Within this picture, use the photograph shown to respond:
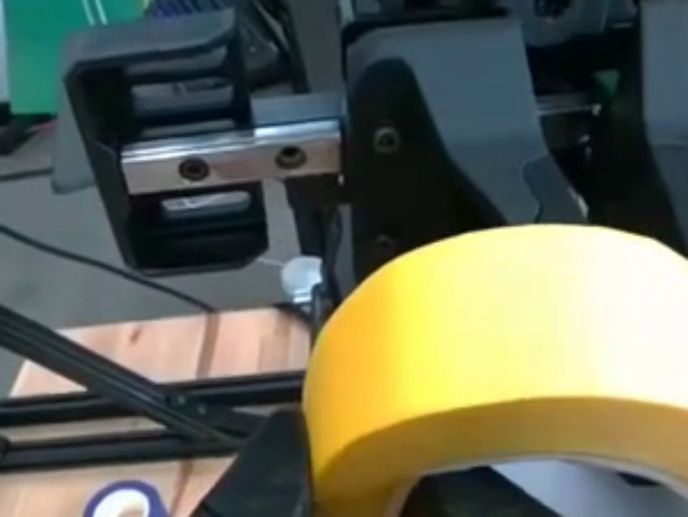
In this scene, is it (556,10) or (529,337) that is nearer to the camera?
(529,337)

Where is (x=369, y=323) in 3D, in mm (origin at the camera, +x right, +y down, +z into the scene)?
(3, 8, 91)

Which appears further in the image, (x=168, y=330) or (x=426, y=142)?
(x=168, y=330)

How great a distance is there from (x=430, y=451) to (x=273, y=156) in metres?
0.09

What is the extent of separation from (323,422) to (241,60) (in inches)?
3.27

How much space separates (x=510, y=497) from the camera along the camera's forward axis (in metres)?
0.08

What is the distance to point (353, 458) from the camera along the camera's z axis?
8.3 cm

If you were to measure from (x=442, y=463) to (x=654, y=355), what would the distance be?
2.5 cm

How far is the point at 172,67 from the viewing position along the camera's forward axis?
0.470ft

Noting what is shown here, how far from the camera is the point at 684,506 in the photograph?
0.307 ft

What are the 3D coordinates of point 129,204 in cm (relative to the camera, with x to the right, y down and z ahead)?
(-4.6, -1.1, 15.6)

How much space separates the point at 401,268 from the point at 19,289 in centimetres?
256.0

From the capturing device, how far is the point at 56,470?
605mm

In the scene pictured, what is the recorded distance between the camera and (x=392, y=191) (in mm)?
141

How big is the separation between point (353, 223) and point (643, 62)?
0.06 m

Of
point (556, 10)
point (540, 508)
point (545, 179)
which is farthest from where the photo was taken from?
point (556, 10)

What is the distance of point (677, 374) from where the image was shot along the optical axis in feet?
0.26

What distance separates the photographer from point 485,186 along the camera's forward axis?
12.3 cm

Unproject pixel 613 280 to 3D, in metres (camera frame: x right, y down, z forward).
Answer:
(0.030, 0.003, 0.085)

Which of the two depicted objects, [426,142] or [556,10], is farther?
[556,10]

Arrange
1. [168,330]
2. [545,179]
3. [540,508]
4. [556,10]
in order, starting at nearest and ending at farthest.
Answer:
[540,508]
[545,179]
[556,10]
[168,330]

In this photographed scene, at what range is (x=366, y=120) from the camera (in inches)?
5.27

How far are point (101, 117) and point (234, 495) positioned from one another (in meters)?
0.10
